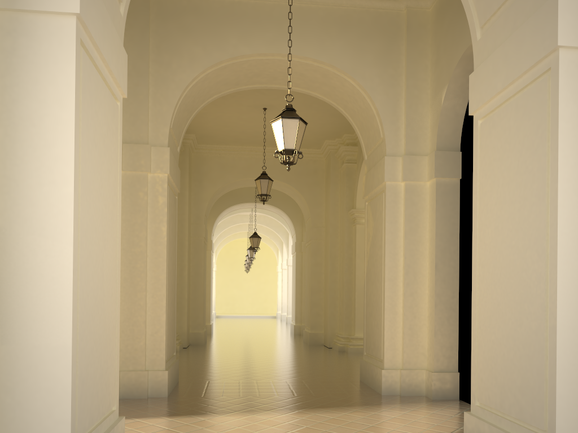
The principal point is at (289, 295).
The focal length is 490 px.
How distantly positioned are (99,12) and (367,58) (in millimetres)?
5484

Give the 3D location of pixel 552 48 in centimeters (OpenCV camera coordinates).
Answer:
(205, -192, 385)

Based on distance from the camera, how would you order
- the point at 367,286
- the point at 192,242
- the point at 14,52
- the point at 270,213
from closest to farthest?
1. the point at 14,52
2. the point at 367,286
3. the point at 192,242
4. the point at 270,213

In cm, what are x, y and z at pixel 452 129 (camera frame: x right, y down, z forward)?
(263, -266, 795)

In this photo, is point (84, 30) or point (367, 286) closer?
point (84, 30)

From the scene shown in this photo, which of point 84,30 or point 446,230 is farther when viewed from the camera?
point 446,230

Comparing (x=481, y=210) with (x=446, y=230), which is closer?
(x=481, y=210)

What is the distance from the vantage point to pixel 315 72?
28.4ft

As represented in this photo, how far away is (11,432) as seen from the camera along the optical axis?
11.2 feet

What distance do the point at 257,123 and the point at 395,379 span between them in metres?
9.06

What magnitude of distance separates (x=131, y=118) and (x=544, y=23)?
5.95 meters

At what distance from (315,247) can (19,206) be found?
13.7 meters

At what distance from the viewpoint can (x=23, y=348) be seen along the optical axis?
11.2 feet

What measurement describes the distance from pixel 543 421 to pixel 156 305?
5.80 meters

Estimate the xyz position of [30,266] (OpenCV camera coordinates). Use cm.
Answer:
(-179, -20, 342)

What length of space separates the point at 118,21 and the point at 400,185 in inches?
202

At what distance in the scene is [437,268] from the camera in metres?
7.97

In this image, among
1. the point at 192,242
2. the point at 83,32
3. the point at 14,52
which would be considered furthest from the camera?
the point at 192,242

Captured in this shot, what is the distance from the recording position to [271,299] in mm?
43316

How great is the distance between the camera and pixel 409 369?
27.0ft

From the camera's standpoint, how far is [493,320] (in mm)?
4762

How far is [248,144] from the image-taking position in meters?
16.2

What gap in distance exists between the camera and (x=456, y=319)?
26.3ft
